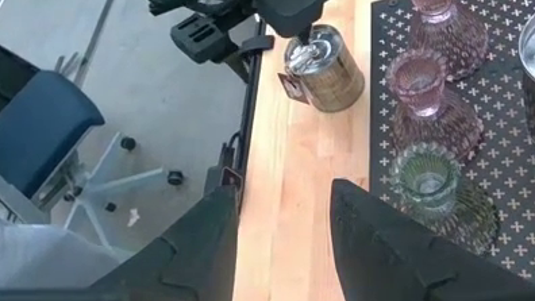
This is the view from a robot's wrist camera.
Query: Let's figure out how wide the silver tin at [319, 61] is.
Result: 67 millimetres
